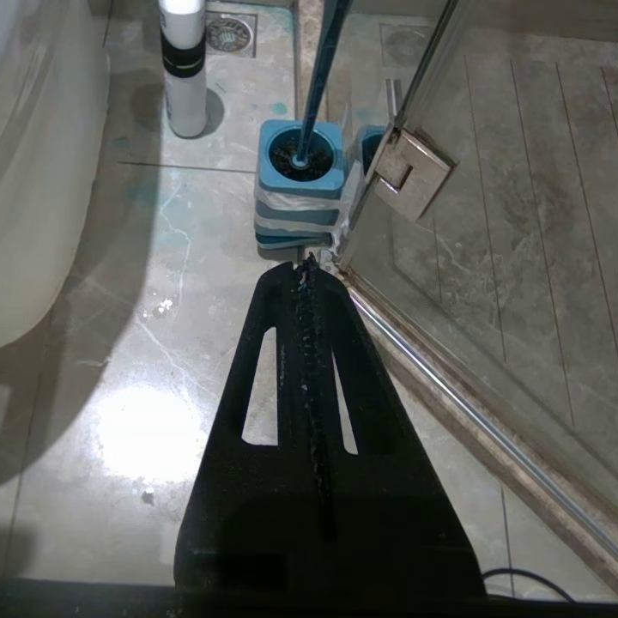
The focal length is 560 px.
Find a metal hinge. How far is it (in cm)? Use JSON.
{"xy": [411, 166], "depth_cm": 49.6}
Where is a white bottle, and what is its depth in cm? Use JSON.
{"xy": [190, 50], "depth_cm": 72.5}
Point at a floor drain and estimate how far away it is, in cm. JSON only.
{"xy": [232, 27], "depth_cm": 96.9}
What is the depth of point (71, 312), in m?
0.752
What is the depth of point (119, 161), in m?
0.848
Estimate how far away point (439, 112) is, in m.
0.442
